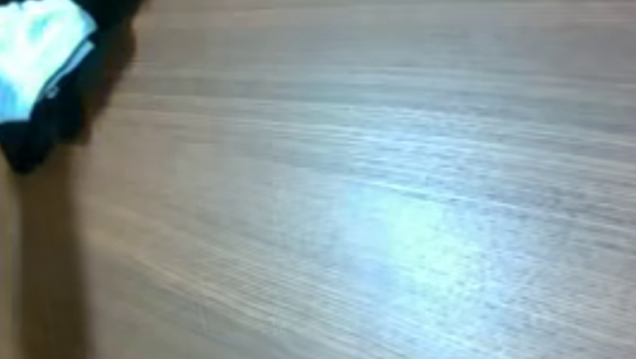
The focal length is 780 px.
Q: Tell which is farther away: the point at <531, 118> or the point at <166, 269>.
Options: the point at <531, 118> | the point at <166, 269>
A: the point at <166, 269>
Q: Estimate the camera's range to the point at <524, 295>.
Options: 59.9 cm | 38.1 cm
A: 38.1 cm
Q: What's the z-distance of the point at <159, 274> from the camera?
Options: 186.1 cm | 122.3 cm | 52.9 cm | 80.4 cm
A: 52.9 cm
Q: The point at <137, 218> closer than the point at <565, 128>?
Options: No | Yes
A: No
